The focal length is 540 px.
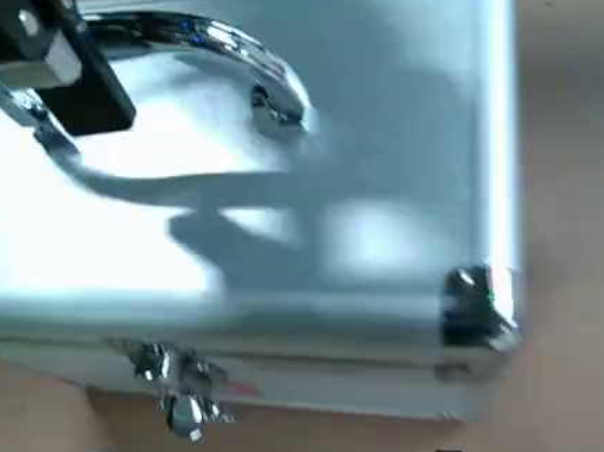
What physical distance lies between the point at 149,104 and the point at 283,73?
2.65 inches

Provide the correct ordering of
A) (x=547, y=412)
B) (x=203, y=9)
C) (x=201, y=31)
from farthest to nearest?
1. (x=547, y=412)
2. (x=203, y=9)
3. (x=201, y=31)

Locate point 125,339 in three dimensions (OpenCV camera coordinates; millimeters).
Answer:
(-63, 40, 191)

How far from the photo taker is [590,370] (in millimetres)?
275

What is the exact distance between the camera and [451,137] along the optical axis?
7.02 inches

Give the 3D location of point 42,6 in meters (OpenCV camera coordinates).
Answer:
(-0.070, -0.059, 0.152)

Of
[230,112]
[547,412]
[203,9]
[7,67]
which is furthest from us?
[547,412]

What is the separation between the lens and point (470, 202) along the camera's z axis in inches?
6.57

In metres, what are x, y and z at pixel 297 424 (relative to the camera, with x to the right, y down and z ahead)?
(-0.002, 0.112, 0.297)

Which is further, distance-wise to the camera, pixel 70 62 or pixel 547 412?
pixel 547 412

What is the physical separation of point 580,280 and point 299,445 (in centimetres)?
18.2

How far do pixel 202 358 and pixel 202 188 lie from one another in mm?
64

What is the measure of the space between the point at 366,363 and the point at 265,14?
5.62 inches

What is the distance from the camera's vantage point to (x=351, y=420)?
291 millimetres

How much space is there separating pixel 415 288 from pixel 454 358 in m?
0.027

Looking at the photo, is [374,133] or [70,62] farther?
[374,133]

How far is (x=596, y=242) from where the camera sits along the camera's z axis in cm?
30.5

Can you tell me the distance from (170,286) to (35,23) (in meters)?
0.084

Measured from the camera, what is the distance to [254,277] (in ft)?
0.569

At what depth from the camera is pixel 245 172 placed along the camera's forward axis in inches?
7.55

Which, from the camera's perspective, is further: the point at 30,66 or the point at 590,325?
the point at 590,325

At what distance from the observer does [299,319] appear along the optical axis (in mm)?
165

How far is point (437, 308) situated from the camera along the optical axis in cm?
15.5
